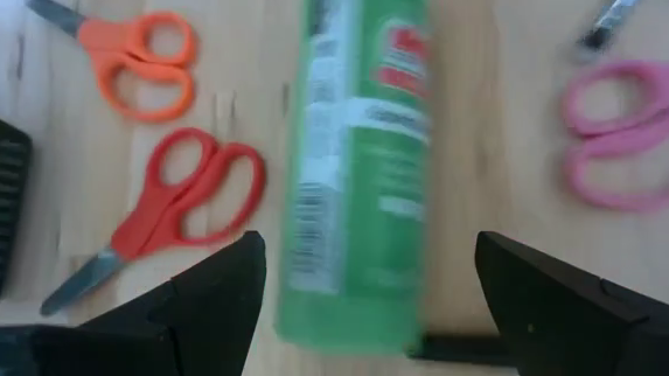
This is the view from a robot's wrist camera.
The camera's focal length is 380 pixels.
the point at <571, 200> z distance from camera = 0.141 metres
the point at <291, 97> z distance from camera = 0.175 metres
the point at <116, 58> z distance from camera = 0.197 metres
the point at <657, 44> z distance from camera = 0.143 metres
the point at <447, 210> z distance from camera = 0.151 metres
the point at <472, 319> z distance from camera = 0.142 metres
